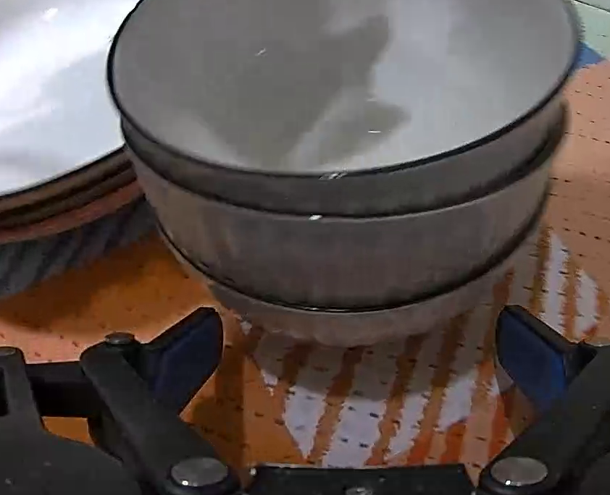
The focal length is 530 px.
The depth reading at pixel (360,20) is 6.3 inches.
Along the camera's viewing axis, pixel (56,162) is 8.4 inches out.
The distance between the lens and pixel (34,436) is 2.4 inches.
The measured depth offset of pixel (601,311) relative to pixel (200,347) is 1.8 inches.
